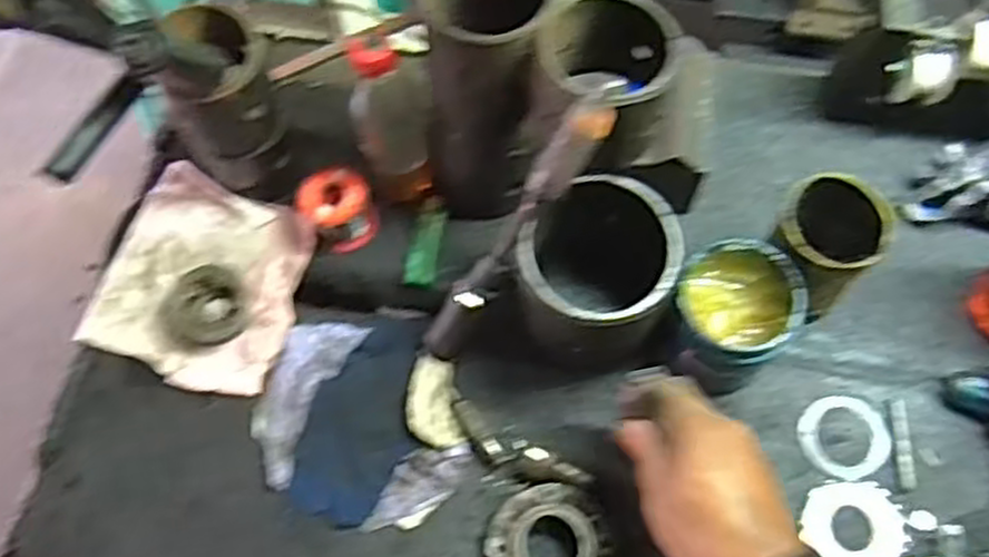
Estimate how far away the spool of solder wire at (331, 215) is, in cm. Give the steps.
Opposite edges: (312, 174), (369, 242)
True size ≈ 7.5 cm
Size in the image = √((369 − 312)² + (242 − 174)²) = 89 px
Focal length ≈ 850 px
Distance = focal length × true size / size in the image = 850 × 7.5 / 89 = 71.6 cm
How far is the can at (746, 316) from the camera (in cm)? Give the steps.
Opposite edges: (730, 238), (730, 393)
True size ≈ 11.6 cm
Size in the image = 393 − 238 = 155 px
Distance = focal length × true size / size in the image = 850 × 11.6 / 155 = 63.6 cm
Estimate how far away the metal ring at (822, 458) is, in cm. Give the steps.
Opposite edges: (797, 438), (891, 438)
True size ≈ 7.3 cm
Size in the image = 891 − 797 = 94 px
Distance = focal length × true size / size in the image = 850 × 7.3 / 94 = 66.0 cm
